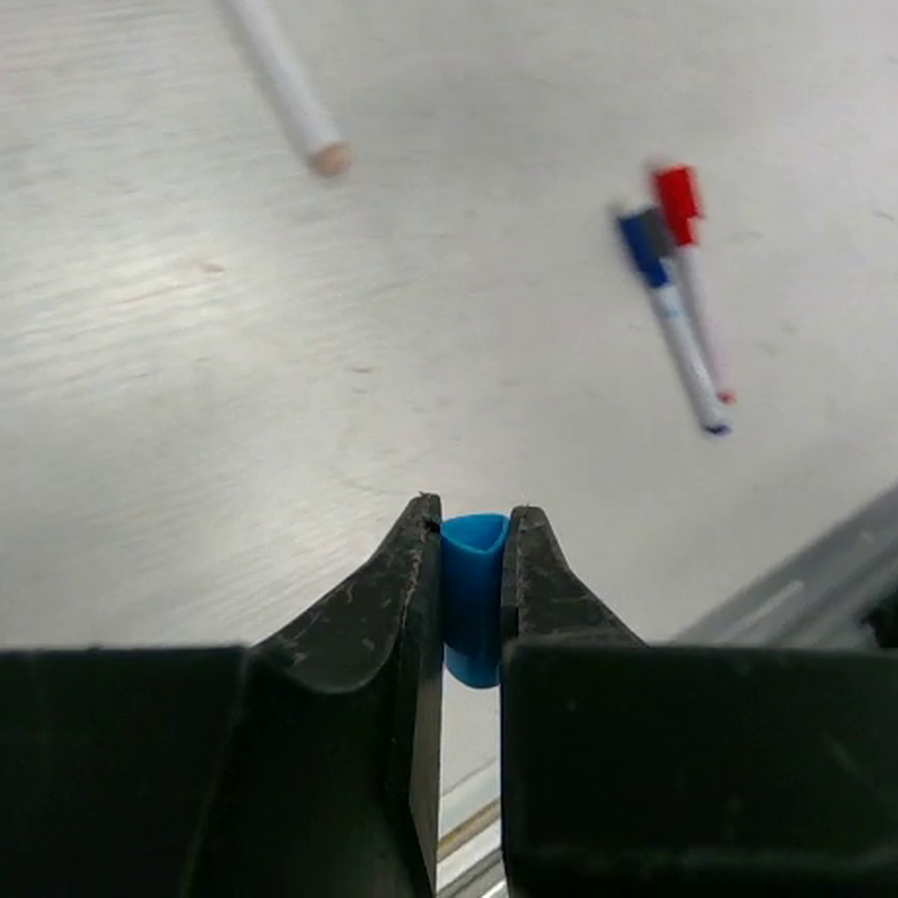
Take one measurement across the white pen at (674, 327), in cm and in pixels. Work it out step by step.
Actual size ≈ 10.2 cm
Edge pixels: (635, 212), (710, 432)
Size in pixels = sqrt((710 - 635)^2 + (432 - 212)^2) = 232 px
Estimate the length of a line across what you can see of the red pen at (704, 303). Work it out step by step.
Actual size ≈ 10.7 cm
Edge pixels: (671, 166), (729, 401)
Size in pixels = sqrt((729 - 671)^2 + (401 - 166)^2) = 242 px
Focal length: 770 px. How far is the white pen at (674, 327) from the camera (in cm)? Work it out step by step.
Distance = focal length * actual size / size in pixels = 770 * 10.2 / 232 = 33.9 cm
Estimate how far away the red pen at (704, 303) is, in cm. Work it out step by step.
Distance = focal length * actual size / size in pixels = 770 * 10.7 / 242 = 34.0 cm
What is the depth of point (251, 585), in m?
0.246
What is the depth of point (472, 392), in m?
0.287
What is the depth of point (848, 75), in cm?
40.2
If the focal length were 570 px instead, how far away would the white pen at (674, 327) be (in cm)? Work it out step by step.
Distance = focal length * actual size / size in pixels = 570 * 10.2 / 232 = 25.1 cm
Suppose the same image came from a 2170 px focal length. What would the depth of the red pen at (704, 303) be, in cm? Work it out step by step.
Distance = focal length * actual size / size in pixels = 2170 * 10.7 / 242 = 95.9 cm
